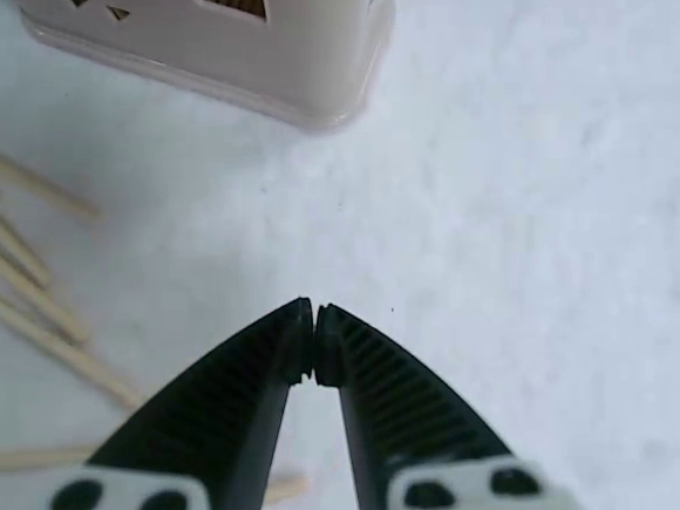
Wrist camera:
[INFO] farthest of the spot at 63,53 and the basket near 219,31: The spot at 63,53
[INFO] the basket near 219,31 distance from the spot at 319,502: 16 centimeters
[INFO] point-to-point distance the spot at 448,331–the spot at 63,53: 19 centimeters
